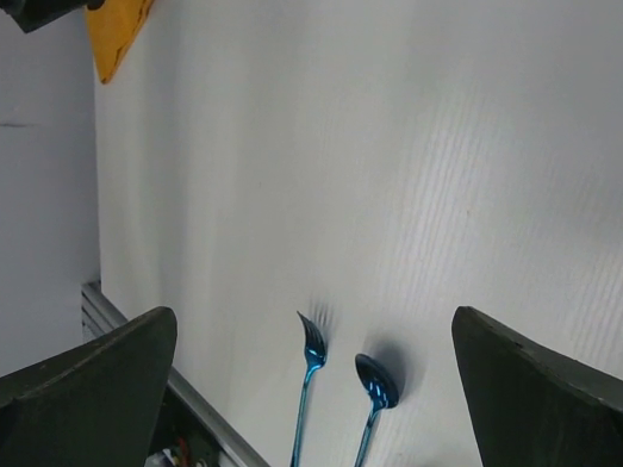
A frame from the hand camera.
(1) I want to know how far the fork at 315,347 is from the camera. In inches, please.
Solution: 14.5 in.
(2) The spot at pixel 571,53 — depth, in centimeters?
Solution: 20.9 cm.
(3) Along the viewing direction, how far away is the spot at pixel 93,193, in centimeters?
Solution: 73.8 cm.
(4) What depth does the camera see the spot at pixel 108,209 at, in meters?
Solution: 0.639 m.
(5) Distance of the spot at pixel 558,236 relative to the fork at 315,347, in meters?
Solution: 0.206 m.
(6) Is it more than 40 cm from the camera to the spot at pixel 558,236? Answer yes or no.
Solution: No.
